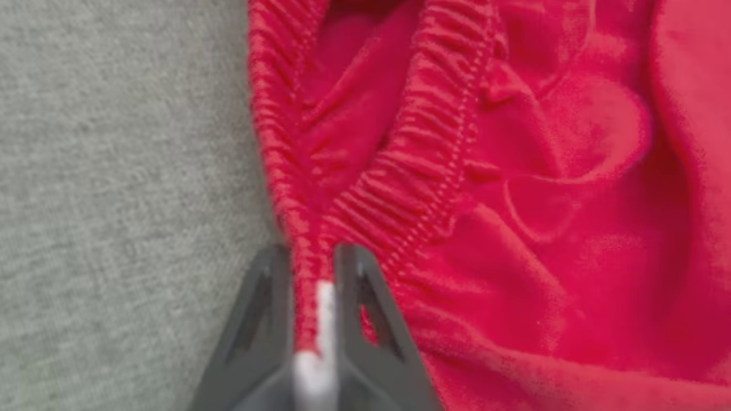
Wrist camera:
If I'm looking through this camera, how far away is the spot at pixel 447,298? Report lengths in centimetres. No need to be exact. Maybe 11 centimetres.
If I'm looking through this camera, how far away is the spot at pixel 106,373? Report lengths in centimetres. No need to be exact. Maybe 9 centimetres.
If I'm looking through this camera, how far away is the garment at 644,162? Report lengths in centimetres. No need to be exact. Maybe 14 centimetres.
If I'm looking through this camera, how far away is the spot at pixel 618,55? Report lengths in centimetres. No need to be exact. Maybe 16 centimetres.
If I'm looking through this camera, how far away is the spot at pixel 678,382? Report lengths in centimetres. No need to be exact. Maybe 11 centimetres.
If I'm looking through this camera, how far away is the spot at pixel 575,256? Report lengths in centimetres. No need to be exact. Maybe 13 centimetres.
